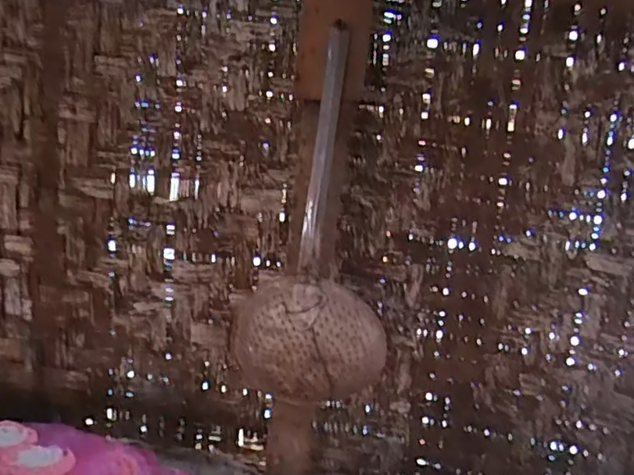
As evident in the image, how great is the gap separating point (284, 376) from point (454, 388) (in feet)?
1.060

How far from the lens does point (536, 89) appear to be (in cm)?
77.9

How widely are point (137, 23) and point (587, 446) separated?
0.893 metres

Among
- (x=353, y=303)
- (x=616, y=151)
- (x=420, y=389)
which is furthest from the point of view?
(x=420, y=389)

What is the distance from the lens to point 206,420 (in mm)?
899

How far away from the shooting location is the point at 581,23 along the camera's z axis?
0.759m

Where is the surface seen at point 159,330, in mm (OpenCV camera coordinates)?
(-242, 144, 866)

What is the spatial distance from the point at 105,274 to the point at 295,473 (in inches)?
15.80

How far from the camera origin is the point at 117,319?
863mm

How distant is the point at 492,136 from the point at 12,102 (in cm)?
69.0

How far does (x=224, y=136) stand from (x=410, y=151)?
10.45 inches

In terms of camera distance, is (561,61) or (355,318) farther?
(561,61)

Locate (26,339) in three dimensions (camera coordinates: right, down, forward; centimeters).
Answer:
(-45.4, 15.9, 87.9)

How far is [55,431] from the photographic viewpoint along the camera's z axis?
731 mm

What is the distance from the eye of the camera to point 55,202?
836 millimetres

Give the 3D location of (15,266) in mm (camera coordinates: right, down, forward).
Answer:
(-464, 44, 866)

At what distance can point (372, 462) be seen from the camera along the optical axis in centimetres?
88.6

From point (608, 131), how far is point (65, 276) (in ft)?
2.670

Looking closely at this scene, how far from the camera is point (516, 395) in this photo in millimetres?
842

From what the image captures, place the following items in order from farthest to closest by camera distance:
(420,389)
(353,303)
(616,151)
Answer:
(420,389) > (616,151) > (353,303)

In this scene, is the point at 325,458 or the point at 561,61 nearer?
the point at 561,61

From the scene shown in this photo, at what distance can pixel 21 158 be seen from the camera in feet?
2.720
